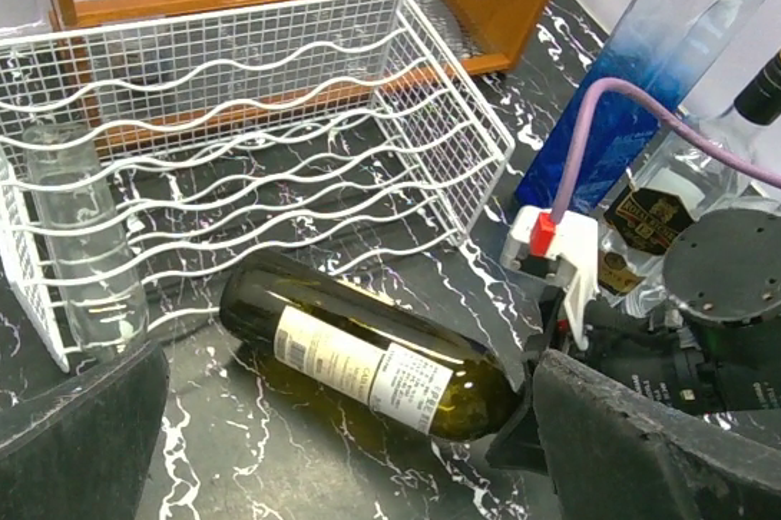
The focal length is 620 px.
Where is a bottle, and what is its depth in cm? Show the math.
Position in the image: (423, 374)
Edges: (349, 394), (390, 303)
Span in pixels = √((390 - 349)² + (394 - 303)²) = 100 px
Actual span ≈ 7.1 cm
Distance from the camera = focal length · actual span / span in pixels = 620 · 7.1 / 100 = 44.0 cm
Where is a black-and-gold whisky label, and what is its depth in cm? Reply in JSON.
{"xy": [647, 215], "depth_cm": 49.0}
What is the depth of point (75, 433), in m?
0.102
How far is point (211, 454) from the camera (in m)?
0.466
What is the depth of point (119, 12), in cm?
46.9
